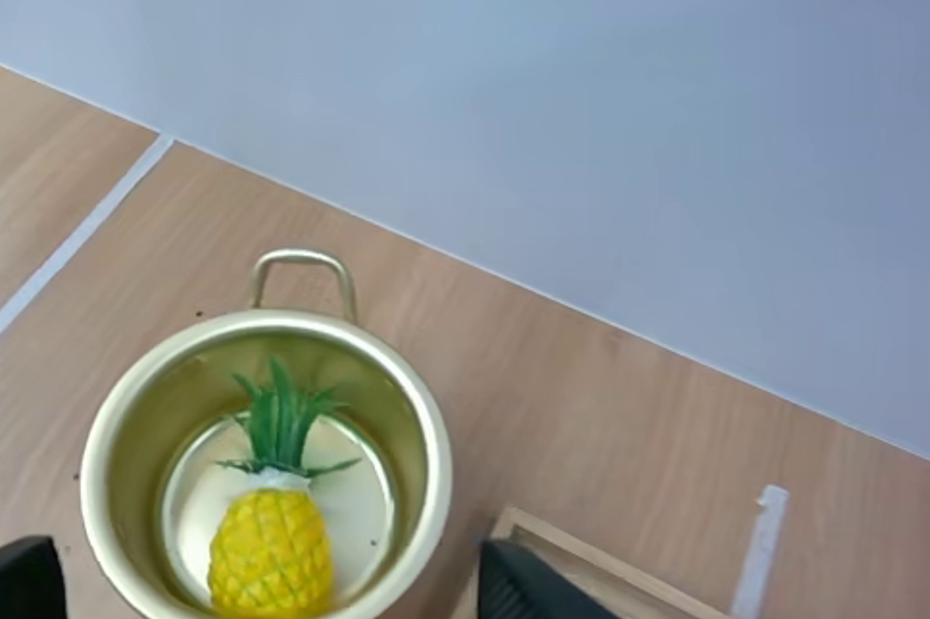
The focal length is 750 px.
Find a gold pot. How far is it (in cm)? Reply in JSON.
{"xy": [150, 506], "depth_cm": 38.2}
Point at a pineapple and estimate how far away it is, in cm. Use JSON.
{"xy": [269, 554], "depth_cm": 32.6}
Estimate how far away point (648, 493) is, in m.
0.407
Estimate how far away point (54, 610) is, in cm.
11.4
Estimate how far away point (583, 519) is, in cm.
39.9
